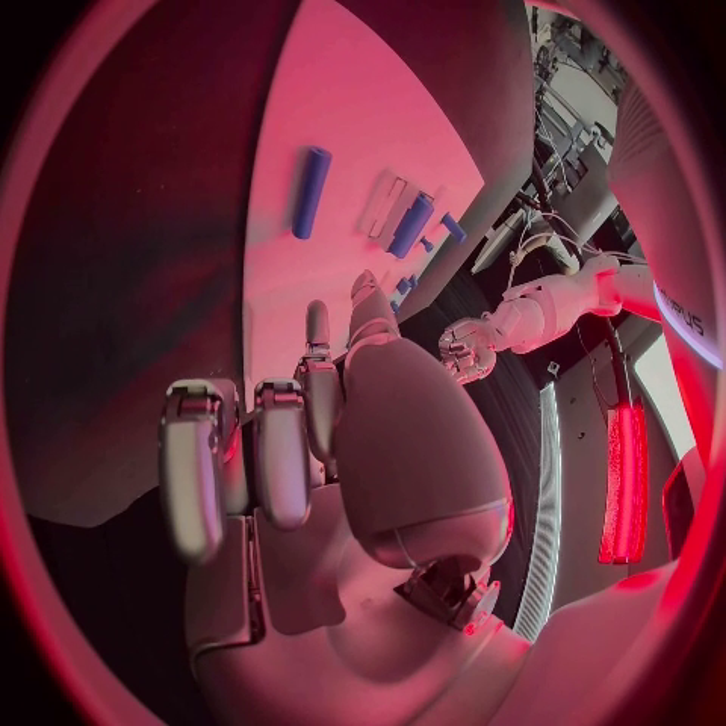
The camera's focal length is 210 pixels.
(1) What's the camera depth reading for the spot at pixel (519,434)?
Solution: 145.6 centimetres
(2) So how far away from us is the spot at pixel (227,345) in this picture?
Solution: 17.2 centimetres
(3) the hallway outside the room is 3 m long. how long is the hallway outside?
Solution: 3 m
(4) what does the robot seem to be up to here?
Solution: handling blue pegs on a table
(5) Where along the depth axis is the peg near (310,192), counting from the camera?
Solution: 10.5 centimetres
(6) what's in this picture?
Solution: a fisheye view from a robot's wrist shows its metallic hand in front of a pale table with blue pieces on it, all under pinkish-red light.
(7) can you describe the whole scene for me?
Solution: a robot hand with metallic fingers fills the lower part of a round, fisheye view, with a light table holding several blue pieces beyond it. another robot hand and arm reach in from the right, next to a pale robot body. the whole place has a pinkish-red glow, with a bright red light on the right and some cluttered equipment in the background.
